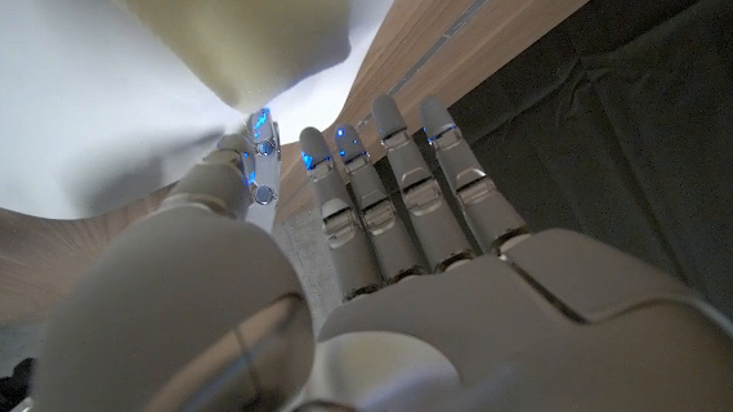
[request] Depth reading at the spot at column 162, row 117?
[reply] 7.0 inches
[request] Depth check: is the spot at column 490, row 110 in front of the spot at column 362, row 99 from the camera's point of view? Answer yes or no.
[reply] No
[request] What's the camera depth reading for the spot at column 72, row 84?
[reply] 5.1 inches
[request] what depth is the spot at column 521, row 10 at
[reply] 11.9 inches
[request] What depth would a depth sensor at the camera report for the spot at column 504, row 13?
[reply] 11.4 inches
